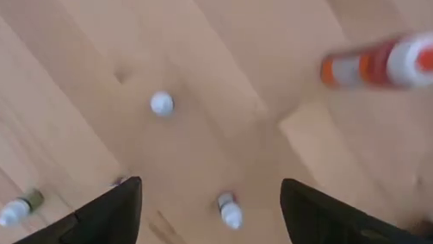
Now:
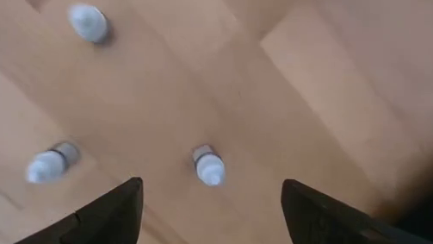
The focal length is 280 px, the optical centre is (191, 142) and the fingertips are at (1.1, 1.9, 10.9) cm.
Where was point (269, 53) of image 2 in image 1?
[285, 132]
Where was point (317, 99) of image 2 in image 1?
[318, 169]
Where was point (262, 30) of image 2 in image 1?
[280, 116]
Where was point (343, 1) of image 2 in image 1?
[344, 102]
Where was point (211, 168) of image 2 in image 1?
[233, 214]
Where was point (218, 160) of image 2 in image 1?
[238, 208]
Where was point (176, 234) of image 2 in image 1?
out of view
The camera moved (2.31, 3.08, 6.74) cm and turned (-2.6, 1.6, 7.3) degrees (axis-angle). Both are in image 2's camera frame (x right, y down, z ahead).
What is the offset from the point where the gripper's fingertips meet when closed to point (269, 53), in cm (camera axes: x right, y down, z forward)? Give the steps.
Match in image 1: (285, 132)
Lens distortion: small
Without the rotation = (285, 132) rotated by (2.6, -1.6, -7.3) degrees = (274, 108)
Disparity in y = 108 − 53 = 55 px
Pixels from centre = 108 − 142 = -34 px
Depth = (focal length × move down − pixels from centre × move ahead) / disparity = (280 × 3.08 − (-34) × 6.74) / 55 = (862.4 − (-229.16)) / 55 = 1091.56 / 55 = 19.8 cm
Right of the camera = (x − centre x) × depth / focal length = (269 − 191) × 19.8 / 280 = 5.5 cm
Down from the camera = (y − centre y) × depth / focal length = (53 − 142) × 19.8 / 280 = -6.3 cm
From the fingertips = (right, down, depth) − fingertips = (5.5, -6.3, 19.8) − (1.1, 1.9, 10.9) = (4.4, -8.2, 8.9) cm
Would closing now pinch that exact spot? no
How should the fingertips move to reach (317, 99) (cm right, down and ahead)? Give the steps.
Match in image 1: (318, 169)
Lens distortion: small
Without the rotation = (318, 169) rotated by (2.6, -1.6, -7.3) degrees = (310, 140)
Disparity in y = 140 − 99 = 41 px
Pixels from centre = 140 − 142 = -2 px
Depth = (focal length × move down − pixels from centre × move ahead) / disparity = (280 × 3.08 − (-2) × 6.74) / 41 = (862.4 − (-13.48)) / 41 = 875.88 / 41 = 21.4 cm
Right of the camera = (x − centre x) × depth / focal length = (317 − 191) × 21.4 / 280 = 9.6 cm
Down from the camera = (y − centre y) × depth / focal length = (99 − 142) × 21.4 / 280 = -3.3 cm
From the fingertips = (right, down, depth) − fingertips = (9.6, -3.3, 21.4) − (1.1, 1.9, 10.9) = (8.5, -5.2, 10.5) cm
Would closing now pinch that exact spot? no
